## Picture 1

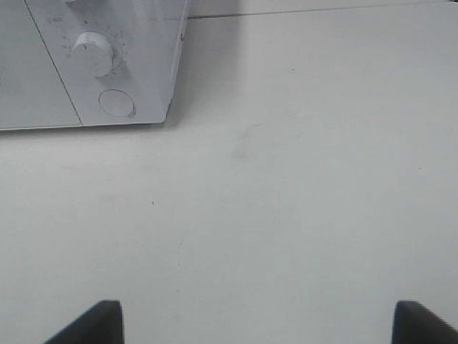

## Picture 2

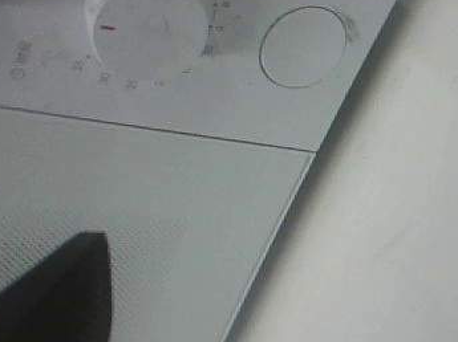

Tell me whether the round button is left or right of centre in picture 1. Left
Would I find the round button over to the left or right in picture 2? Right
